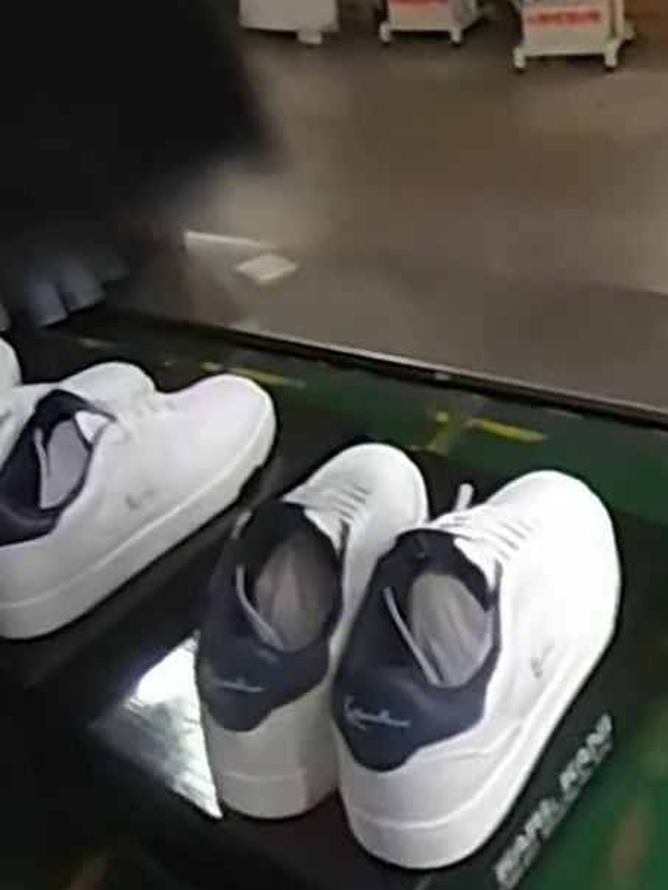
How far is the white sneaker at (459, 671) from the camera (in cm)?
64.6
